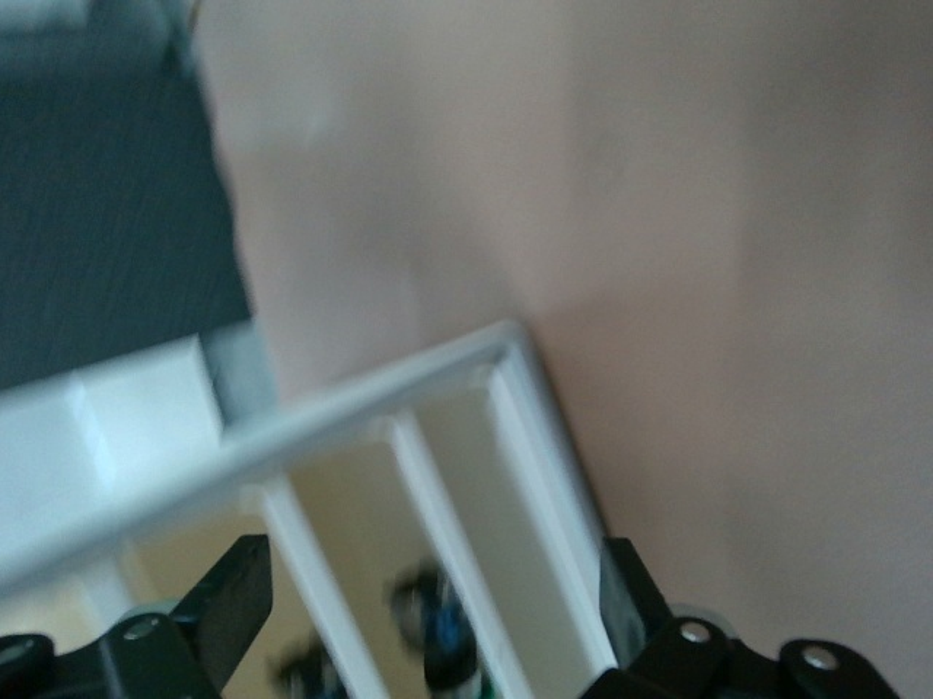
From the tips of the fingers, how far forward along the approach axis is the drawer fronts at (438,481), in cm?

12.1

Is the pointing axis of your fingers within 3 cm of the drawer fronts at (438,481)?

Yes.

